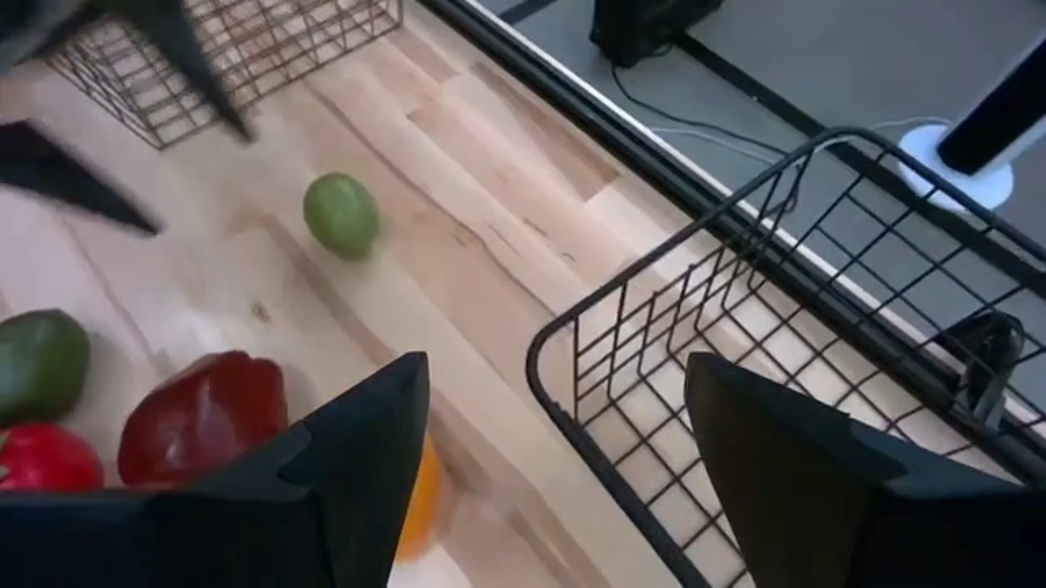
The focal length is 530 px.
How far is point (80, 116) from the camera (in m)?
0.44
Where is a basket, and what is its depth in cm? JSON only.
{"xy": [804, 296], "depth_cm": 34.9}
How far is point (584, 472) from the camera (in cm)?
31.0
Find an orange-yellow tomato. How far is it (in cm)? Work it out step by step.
Pixel: (419, 523)
Opposite edges: (410, 557), (436, 456)
Size in pixels = √((436 - 410)² + (557 - 456)²) = 104 px
Actual size ≈ 5.0 cm
Distance = focal length × actual size / size in pixels = 530 × 5.0 / 104 = 25.5 cm
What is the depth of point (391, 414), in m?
0.08
